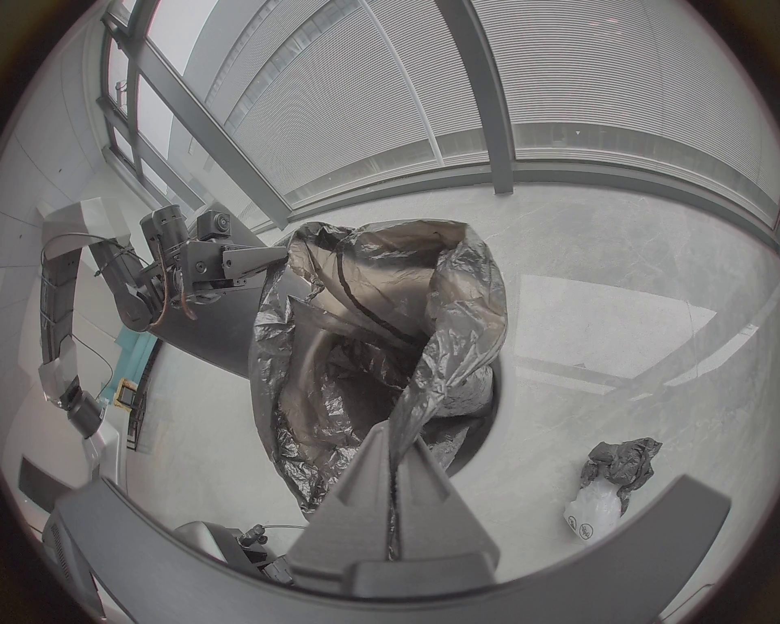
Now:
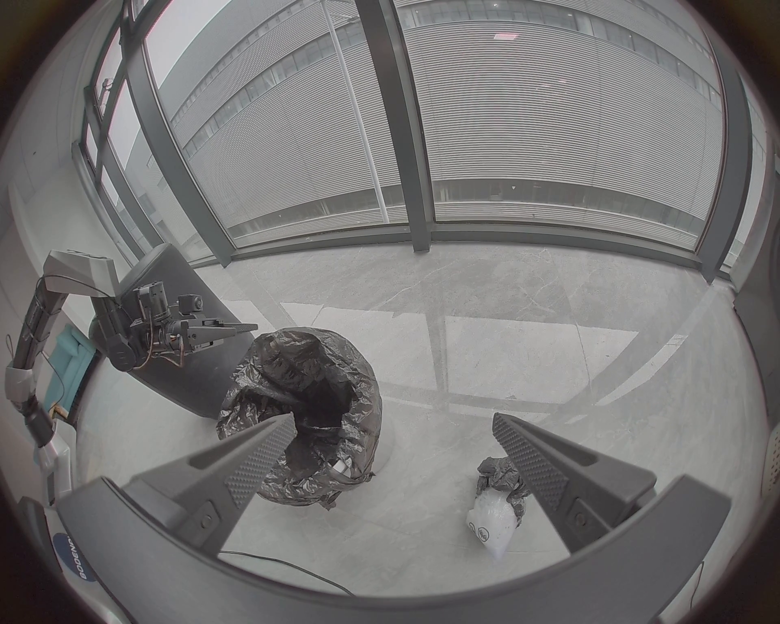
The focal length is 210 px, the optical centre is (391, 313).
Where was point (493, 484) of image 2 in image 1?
[609, 475]
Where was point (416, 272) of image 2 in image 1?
[502, 217]
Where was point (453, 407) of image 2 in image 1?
[561, 379]
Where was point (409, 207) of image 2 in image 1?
[489, 141]
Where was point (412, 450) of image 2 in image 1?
[512, 427]
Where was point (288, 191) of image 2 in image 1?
[341, 140]
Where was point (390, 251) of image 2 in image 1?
[466, 195]
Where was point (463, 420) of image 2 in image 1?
[572, 395]
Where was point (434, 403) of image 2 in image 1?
[538, 372]
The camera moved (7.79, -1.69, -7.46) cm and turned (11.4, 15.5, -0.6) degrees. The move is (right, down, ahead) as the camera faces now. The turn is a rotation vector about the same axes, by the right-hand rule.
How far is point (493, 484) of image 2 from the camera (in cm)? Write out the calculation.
Match in image 1: (609, 475)
Lens distortion: too large to triangulate
Estimated depth ≈ 24.5 cm
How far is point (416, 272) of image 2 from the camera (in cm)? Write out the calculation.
Match in image 1: (502, 217)
Lens distortion: too large to triangulate
Estimated depth ≈ 74.5 cm
